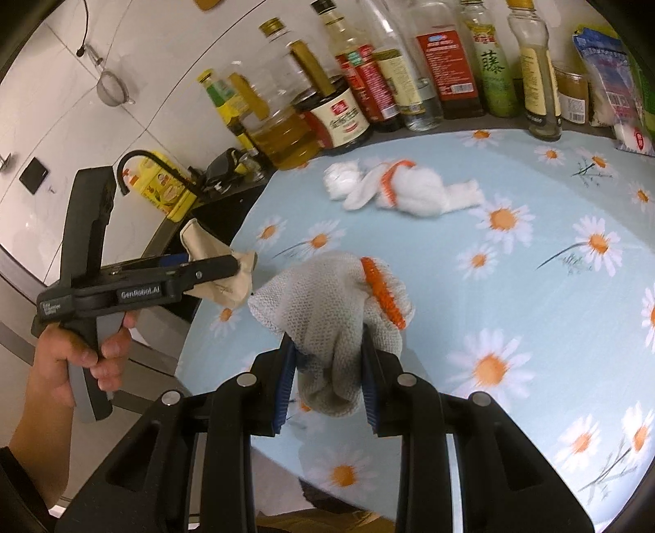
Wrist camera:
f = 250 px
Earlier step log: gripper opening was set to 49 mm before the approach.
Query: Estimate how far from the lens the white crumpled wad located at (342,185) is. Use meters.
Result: 0.285 metres
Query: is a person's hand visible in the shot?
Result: Yes, a hand is holding a black device on the left.
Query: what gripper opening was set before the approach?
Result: It was set to 49 mm.
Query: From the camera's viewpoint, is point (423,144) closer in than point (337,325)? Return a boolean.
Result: false
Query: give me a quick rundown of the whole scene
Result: Black gripper jaws are around a light knit item with an orange edge on a blue daisy-print surface, with a similar white bundle further back. Bottles and a few packages line the wall at the back. On the left, a hand holds another black gripper device that has a beige piece of fabric at its tip.
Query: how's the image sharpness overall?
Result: Fairly sharp, slightly soft
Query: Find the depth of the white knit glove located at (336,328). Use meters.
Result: 0.100 metres
